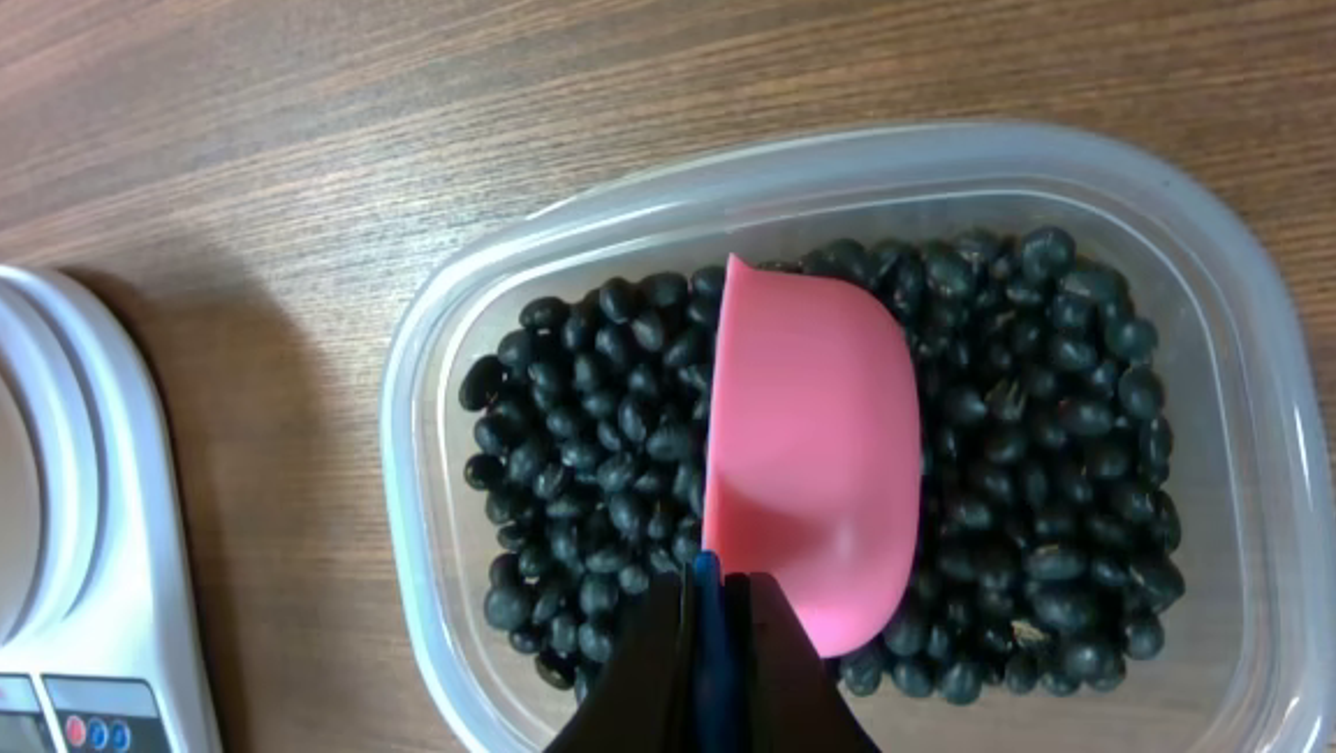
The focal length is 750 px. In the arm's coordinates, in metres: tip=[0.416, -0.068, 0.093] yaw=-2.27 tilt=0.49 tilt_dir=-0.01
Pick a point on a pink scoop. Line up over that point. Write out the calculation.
Pink scoop: pixel (816, 464)
Where the gripper would land: (765, 550)
Error right in the picture ≈ 0.006 m
Error up in the picture ≈ 0.013 m
Picture right, in the arm's axes = (cos(yaw), sin(yaw)) = (cos(-2.27), sin(-2.27)) = (-0.644, -0.765)
Picture up, in the arm's axes = (-sin(yaw), cos(yaw)) = (0.765, -0.644)
Move = error right · picture right + error up · picture up = 0.006 · (-0.644, -0.765) + 0.013 · (0.765, -0.644) = (0.006, -0.013) m
New position = tip + move = (0.416, -0.068) + (0.006, -0.013) = (0.422, -0.081) m
Distance to move = √(0.006² + (-0.013)²) = 0.014 m
Lined up before the move (within 0.02 m)? 0.014 < 0.02, so yes
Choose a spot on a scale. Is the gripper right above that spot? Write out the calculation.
Scale: pixel (77, 545)
Where the gripper would land: (765, 550)
Error right in the picture ≈ -0.263 m
Error up in the picture ≈ -0.050 m
Picture right, in the arm's axes = (cos(yaw), sin(yaw)) = (cos(-2.27), sin(-2.27)) = (-0.644, -0.765)
Picture up, in the arm's axes = (-sin(yaw), cos(yaw)) = (0.765, -0.644)
Move = error right · picture right + error up · picture up = -0.263 · (-0.644, -0.765) + (-0.050) · (0.765, -0.644) = (0.131, 0.233) m
New position = tip + move = (0.416, -0.068) + (0.131, 0.233) = (0.547, 0.165) m
Distance to move = √(0.131² + 0.233²) = 0.267 m
Lined up (within 0.02 m)? 0.267 ≥ 0.02, so no
